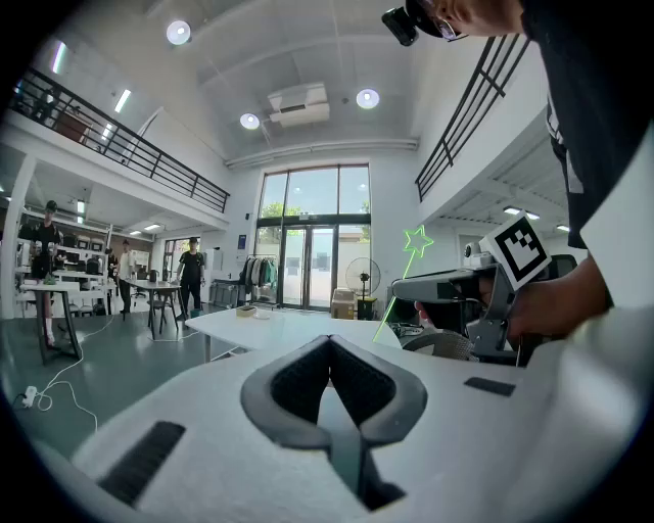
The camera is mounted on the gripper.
Question: Which lies at the greater depth: the spot at <222, 302> or the spot at <327, 173>?
[A] the spot at <327, 173> [B] the spot at <222, 302>
Answer: [A] the spot at <327, 173>

Question: Estimate the camera's range to the spot at <341, 278>.
[A] 14.9 m [B] 4.4 m [C] 8.0 m
Answer: [B] 4.4 m

Question: For this image, determine the depth of the spot at <366, 245>.
[A] 8.8 m [B] 17.9 m [C] 36.3 m [D] 4.3 m
Answer: [D] 4.3 m

Question: So how far away from us is the spot at <244, 230> in this picture?
[A] 4.6 m [B] 1.4 m [C] 2.5 m [D] 0.7 m
Answer: [A] 4.6 m

Question: Distance, the spot at <285, 253> to the spot at <244, 230>?
[A] 1.6 m [B] 0.9 m
Answer: [A] 1.6 m

Question: dist the spot at <341, 278> to the spot at <367, 128>?
[A] 3.1 m [B] 4.9 m [C] 1.9 m
Answer: [B] 4.9 m

